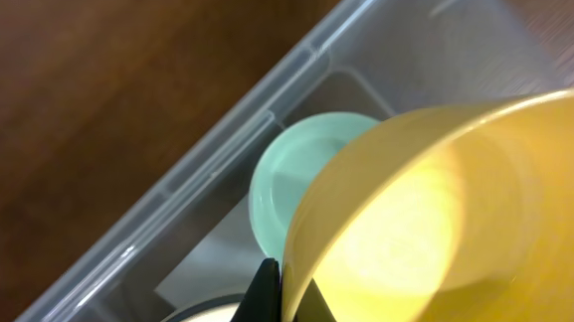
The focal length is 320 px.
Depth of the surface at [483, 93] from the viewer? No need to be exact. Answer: The depth is 28 cm.
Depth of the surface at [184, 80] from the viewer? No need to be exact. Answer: The depth is 25 cm.
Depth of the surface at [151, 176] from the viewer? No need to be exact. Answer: The depth is 26 cm.
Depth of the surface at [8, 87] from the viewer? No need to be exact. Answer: The depth is 24 cm.
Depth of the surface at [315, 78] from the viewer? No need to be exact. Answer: The depth is 26 cm.
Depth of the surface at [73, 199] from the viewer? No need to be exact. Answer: The depth is 25 cm.
